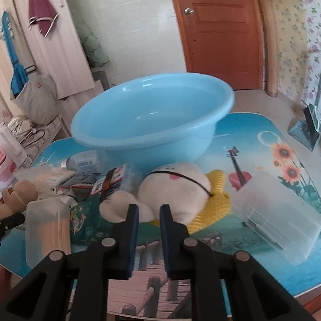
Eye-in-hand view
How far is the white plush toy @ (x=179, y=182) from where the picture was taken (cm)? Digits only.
15.7
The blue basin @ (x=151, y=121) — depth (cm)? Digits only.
34.8
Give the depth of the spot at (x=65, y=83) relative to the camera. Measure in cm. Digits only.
84.4
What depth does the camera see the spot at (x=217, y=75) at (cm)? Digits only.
154.2
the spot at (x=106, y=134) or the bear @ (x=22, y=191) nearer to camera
bear @ (x=22, y=191)
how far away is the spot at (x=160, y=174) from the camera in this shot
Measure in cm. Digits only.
16.9
